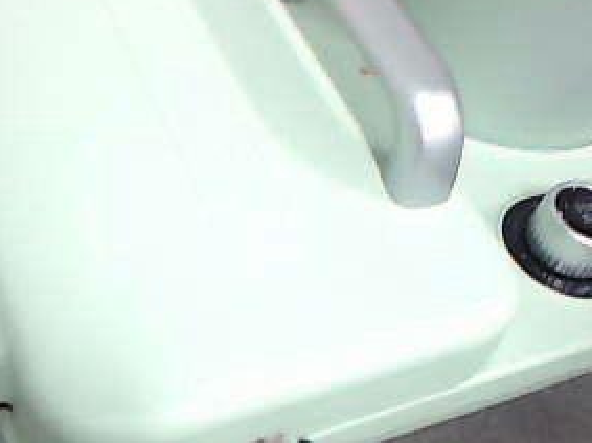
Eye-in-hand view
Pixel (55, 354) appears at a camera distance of 26 centimetres.
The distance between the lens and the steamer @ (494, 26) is 36 centimetres.
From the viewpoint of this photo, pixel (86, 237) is 29 centimetres away.
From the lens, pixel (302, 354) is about 28 centimetres away.
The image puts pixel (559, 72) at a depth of 37 centimetres.
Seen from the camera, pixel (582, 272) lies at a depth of 35 centimetres.
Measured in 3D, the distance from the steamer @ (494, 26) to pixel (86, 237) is 17 centimetres.
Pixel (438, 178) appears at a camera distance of 31 centimetres.
